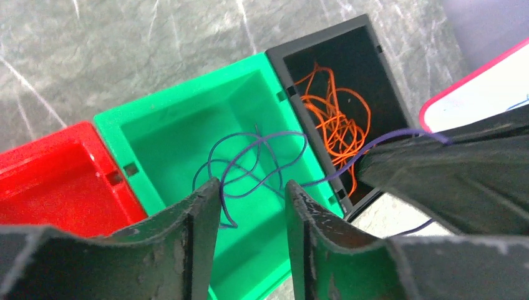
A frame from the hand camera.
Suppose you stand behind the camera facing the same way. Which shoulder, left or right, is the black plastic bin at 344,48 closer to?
right

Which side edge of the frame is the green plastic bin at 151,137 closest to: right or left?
left

